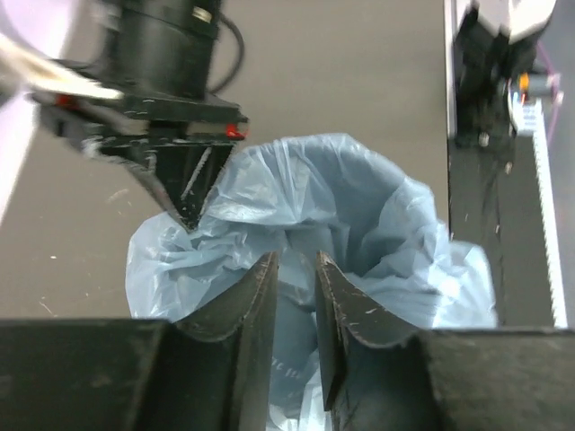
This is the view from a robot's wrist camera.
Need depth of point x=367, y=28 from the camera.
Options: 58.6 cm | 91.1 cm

58.6 cm

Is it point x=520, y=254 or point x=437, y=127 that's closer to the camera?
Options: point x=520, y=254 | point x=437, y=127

point x=520, y=254

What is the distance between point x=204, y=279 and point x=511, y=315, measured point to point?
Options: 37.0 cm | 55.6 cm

37.0 cm

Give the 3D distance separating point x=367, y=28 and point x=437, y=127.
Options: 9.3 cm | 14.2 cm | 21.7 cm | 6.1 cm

21.7 cm

